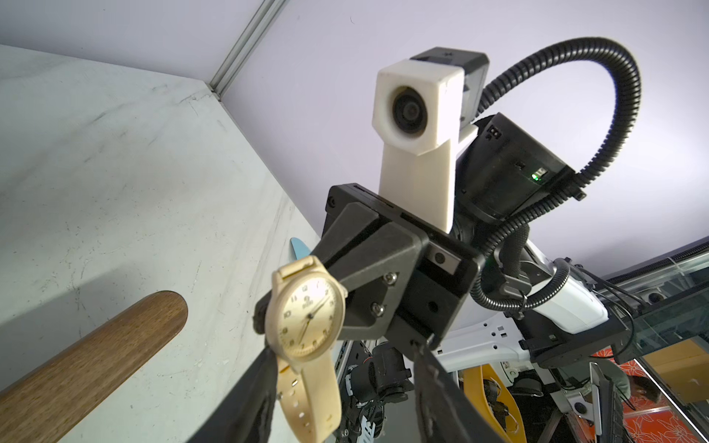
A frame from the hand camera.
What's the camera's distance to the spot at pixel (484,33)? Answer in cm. approx. 54.0 centimeters
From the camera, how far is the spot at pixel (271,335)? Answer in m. approx. 0.085 meters
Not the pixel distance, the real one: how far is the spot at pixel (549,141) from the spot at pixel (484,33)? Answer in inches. approx. 10.5 inches
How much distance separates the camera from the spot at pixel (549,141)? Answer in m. approx. 0.566 meters
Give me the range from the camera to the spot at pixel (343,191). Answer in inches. approx. 6.5 inches
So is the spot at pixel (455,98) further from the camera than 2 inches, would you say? yep
